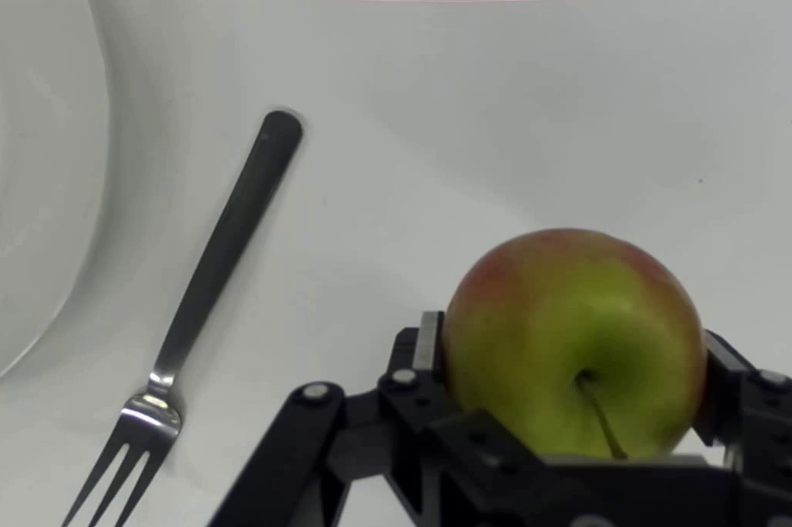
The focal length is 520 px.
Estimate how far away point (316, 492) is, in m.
0.09
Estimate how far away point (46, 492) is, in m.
0.23
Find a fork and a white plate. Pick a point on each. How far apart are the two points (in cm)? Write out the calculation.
Fork: pixel (218, 253), depth ≈ 21.1 cm
White plate: pixel (34, 229), depth ≈ 19.2 cm
Offset across the image ≈ 6.0 cm
Depth offset = 21.1 - 19.2 = 1.9 cm
Total distance = √(offset across the image² + depth offset²) = √(6.0² + 1.9²) = 6.3 cm
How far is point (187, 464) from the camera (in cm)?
23.0
